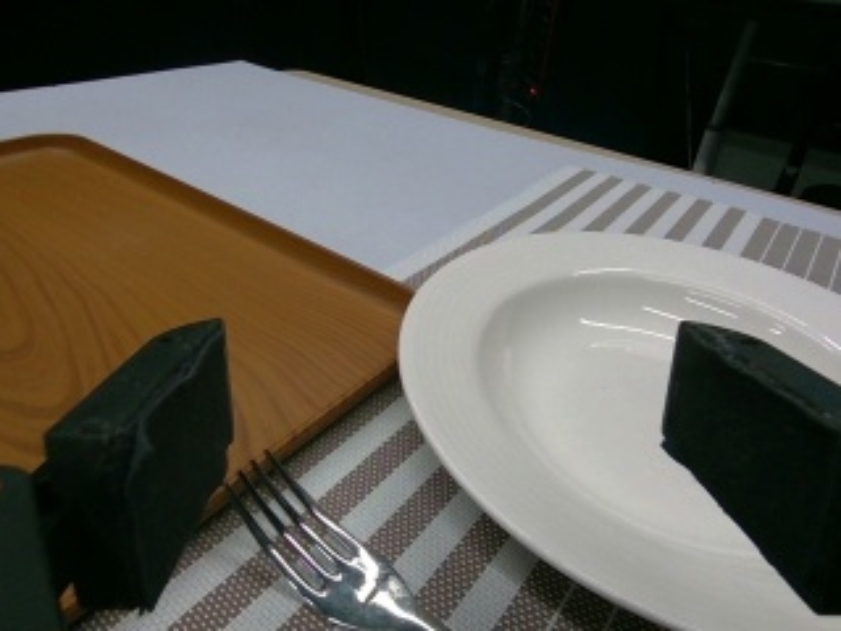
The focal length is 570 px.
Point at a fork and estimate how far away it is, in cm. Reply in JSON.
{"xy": [348, 582], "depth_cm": 16.6}
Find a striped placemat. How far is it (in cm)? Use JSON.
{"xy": [369, 469], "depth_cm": 20.2}
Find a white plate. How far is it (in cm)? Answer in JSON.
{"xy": [540, 322], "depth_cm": 25.5}
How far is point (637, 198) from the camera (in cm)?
42.5
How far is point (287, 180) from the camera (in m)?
0.42
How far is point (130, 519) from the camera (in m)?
0.06
